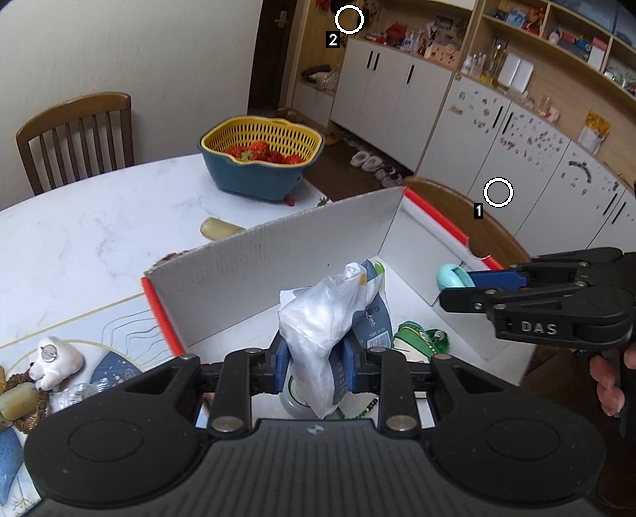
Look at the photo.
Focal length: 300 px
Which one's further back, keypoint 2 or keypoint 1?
keypoint 2

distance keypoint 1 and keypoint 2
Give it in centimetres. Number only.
211.5

